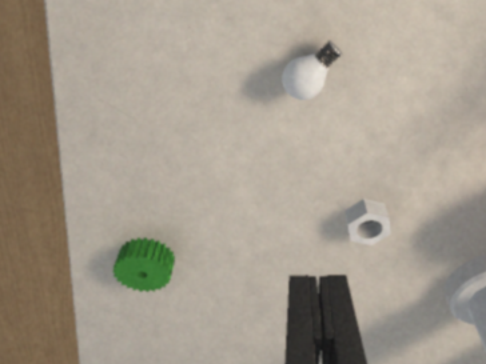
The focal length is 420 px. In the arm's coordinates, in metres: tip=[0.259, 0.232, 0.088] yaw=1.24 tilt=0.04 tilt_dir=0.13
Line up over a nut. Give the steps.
Nut: at (369, 228)
Where the gripper would land: (289, 42)
Gap right in the picture ≈ 0.068 m
Gap up in the picture ≈ -0.157 m
Picture right, in the arm's axes = (cos(yaw), sin(yaw)) = (cos(1.24), sin(1.24)) = (0.325, 0.946)
Picture up, in the arm's axes = (-sin(yaw), cos(yaw)) = (-0.946, 0.325)
Move = gap right × picture right + gap up × picture up = 0.068 × (0.325, 0.946) + (-0.157) × (-0.946, 0.325) = (0.171, 0.013) m
Goal = tip + move = (0.259, 0.232) + (0.171, 0.013) = (0.430, 0.245) m
Distance to move = √(0.171² + 0.013²) = 0.171 m
Lined up already (within 0.02 m)? 0.171 ≥ 0.02, so no
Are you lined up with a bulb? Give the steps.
Bulb: at (309, 72)
Where the gripper would land: (289, 42)
Gap right in the picture ≈ 0.010 m
Gap up in the picture ≈ -0.010 m
Picture right, in the arm's axes = (cos(yaw), sin(yaw)) = (cos(1.24), sin(1.24)) = (0.325, 0.946)
Picture up, in the arm's axes = (-sin(yaw), cos(yaw)) = (-0.946, 0.325)
Move = gap right × picture right + gap up × picture up = 0.010 × (0.325, 0.946) + (-0.010) × (-0.946, 0.325) = (0.013, 0.006) m
Goal = tip + move = (0.259, 0.232) + (0.013, 0.006) = (0.272, 0.238) m
Distance to move = √(0.013² + 0.006²) = 0.014 m
Lined up (within 0.02 m)? 0.014 < 0.02, so yes
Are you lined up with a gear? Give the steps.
Gear: at (144, 264)
Where the gripper would land: (289, 42)
Gap right in the picture ≈ -0.117 m
Gap up in the picture ≈ -0.179 m
Picture right, in the arm's axes = (cos(yaw), sin(yaw)) = (cos(1.24), sin(1.24)) = (0.325, 0.946)
Picture up, in the arm's axes = (-sin(yaw), cos(yaw)) = (-0.946, 0.325)
Move = gap right × picture right + gap up × picture up = -0.117 × (0.325, 0.946) + (-0.179) × (-0.946, 0.325) = (0.131, -0.169) m
Goal = tip + move = (0.259, 0.232) + (0.131, -0.169) = (0.390, 0.063) m
Distance to move = √(0.131² + (-0.169)²) = 0.214 m
Lined up (within 0.02 m)? 0.214 ≥ 0.02, so no
